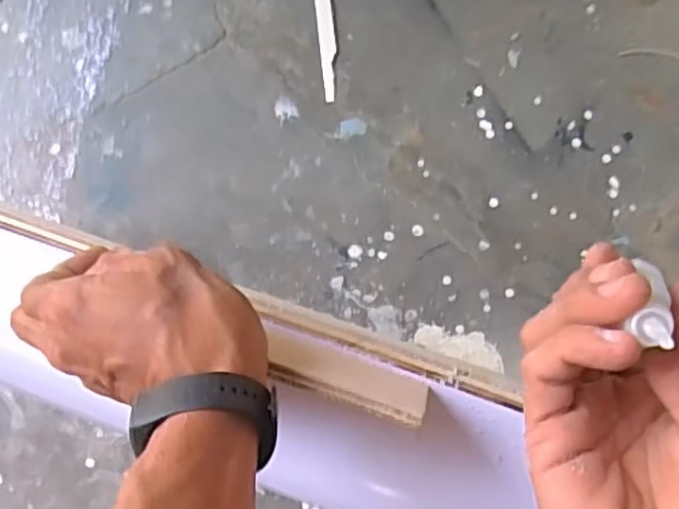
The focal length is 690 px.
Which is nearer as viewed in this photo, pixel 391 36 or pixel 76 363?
pixel 76 363

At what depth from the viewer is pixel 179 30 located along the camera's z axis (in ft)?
3.425

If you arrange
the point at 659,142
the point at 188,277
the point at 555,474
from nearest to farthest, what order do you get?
the point at 555,474
the point at 188,277
the point at 659,142

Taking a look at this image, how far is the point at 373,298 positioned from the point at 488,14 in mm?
435

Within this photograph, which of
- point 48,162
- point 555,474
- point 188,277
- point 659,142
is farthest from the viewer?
point 48,162

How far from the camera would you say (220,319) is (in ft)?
0.934

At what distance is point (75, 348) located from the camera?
0.298 m

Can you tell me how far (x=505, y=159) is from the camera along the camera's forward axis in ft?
3.197

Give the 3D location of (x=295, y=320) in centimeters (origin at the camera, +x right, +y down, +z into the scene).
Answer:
(-2.4, 3.6, 36.7)

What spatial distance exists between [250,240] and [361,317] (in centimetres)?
19.6

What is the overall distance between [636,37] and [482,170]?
275 mm

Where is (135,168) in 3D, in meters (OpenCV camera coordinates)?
(-0.308, -0.129, 1.041)

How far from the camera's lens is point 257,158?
1013 mm

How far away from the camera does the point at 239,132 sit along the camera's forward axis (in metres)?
1.019

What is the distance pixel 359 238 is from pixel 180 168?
0.288m

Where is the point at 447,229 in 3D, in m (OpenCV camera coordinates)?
(0.151, -0.034, 0.973)

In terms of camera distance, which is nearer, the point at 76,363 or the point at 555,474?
the point at 555,474

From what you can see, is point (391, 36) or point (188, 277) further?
point (391, 36)

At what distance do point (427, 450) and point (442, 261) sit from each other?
619mm

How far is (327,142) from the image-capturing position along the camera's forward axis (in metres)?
1.006

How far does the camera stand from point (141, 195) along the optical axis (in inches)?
40.94

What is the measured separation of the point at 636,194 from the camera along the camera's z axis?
0.951 m

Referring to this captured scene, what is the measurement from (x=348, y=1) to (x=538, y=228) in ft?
1.400
